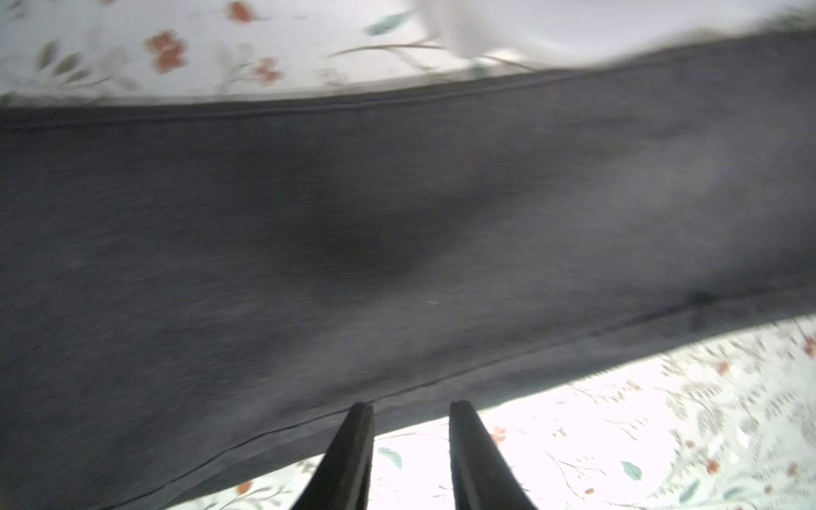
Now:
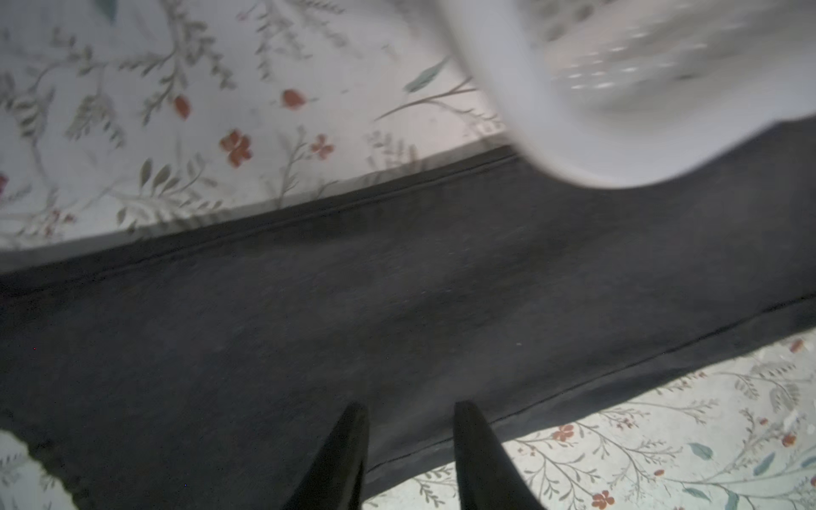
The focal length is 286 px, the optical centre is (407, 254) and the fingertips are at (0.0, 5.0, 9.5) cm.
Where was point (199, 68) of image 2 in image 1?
out of view
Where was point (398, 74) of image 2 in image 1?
[360, 13]
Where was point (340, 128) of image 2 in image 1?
[290, 56]
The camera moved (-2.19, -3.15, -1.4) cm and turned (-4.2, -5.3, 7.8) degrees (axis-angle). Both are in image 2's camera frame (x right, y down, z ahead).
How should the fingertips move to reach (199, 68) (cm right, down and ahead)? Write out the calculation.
Match in image 1: out of view, so can't triangulate
Depth: about 14.5 cm
Right of the camera: about -10.5 cm
Down from the camera: about -8.9 cm
Offset = (right, down, depth) - fingertips = (-10.5, -8.9, 14.5) - (0.0, 5.0, 9.5) = (-10.5, -13.9, 5.0) cm
Between the fingers? no
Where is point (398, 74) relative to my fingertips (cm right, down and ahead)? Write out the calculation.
Match in image 1: (360, 13)
Lens distortion: small
Corrected for the turn = (360, 13) rotated by (4.2, 5.3, -7.8) degrees = (349, -13)
Parallax in y = -13 - 74 = -87 px
Pixels from centre = -13 - 254 = -267 px
Depth = (focal length * move down - pixels from centre * move ahead) / parallax = (286 * (-3.15) - (-267) * (-1.4)) / (-87) = (-900.9 - 373.8) / (-87) = -1274.7 / (-87) = 14.7 cm
Right of the camera: about -0.4 cm
Down from the camera: about -8.7 cm
Offset = (right, down, depth) - fingertips = (-0.4, -8.7, 14.7) - (0.0, 5.0, 9.5) = (-0.4, -13.7, 5.2) cm
Between the fingers? no
